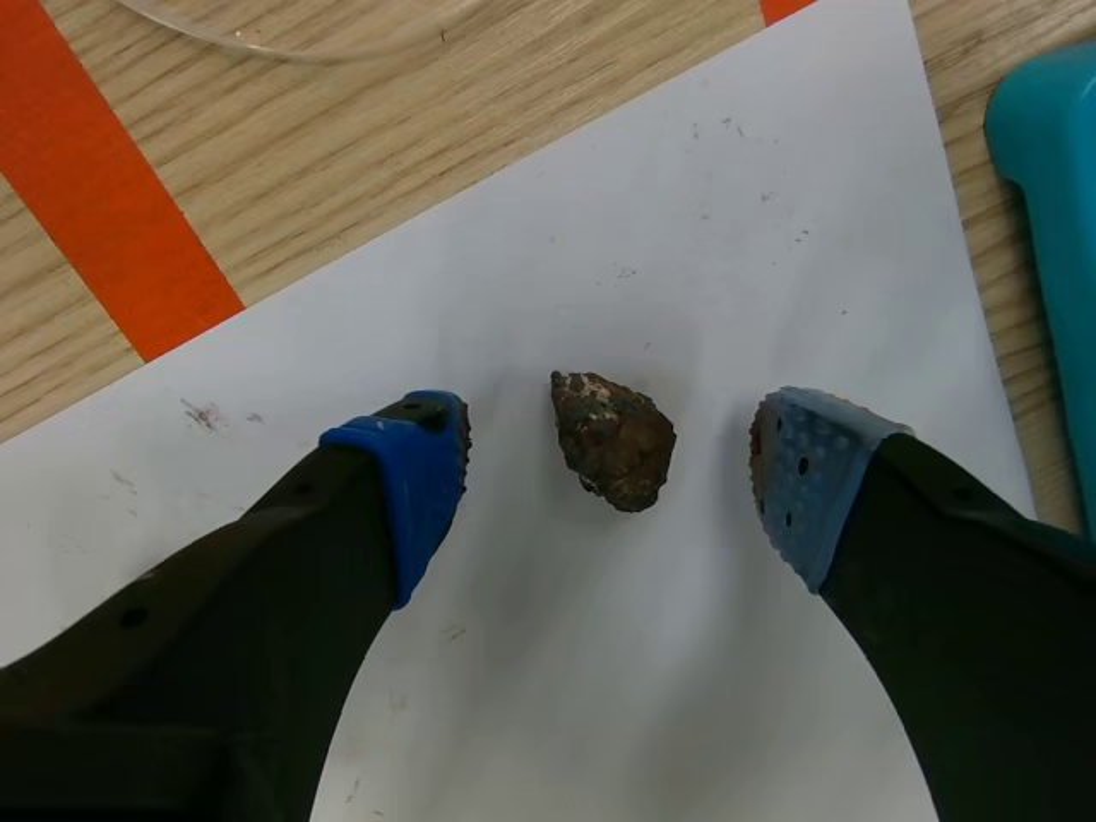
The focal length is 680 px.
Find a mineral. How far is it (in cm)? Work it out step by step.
Location: (610, 439)
Endpoints: (554, 419), (666, 467)
Apparent span = √((666 - 554)² + (467 - 419)²) = 122 px
True span ≈ 2.0 cm
Depth = focal length × true span / apparent span = 680 × 2.0 / 122 = 11.1 cm
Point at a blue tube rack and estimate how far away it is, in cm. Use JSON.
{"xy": [1055, 257], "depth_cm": 11.1}
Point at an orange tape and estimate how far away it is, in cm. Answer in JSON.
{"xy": [103, 190], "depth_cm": 10.4}
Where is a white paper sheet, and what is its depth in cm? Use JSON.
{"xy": [771, 221], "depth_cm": 11.6}
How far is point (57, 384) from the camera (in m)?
0.11
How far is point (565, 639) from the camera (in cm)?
14.1
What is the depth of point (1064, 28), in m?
0.11
